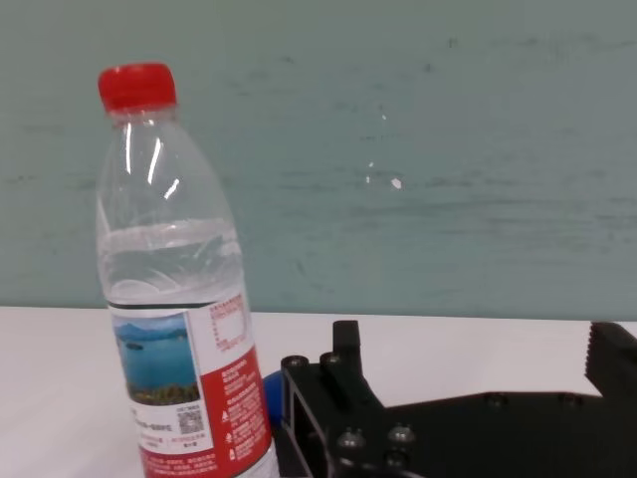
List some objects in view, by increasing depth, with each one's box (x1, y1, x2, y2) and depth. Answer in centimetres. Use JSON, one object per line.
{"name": "plastic water bottle", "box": [97, 64, 279, 478], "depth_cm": 25.7}
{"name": "blue round object", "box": [263, 371, 283, 427], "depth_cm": 37.0}

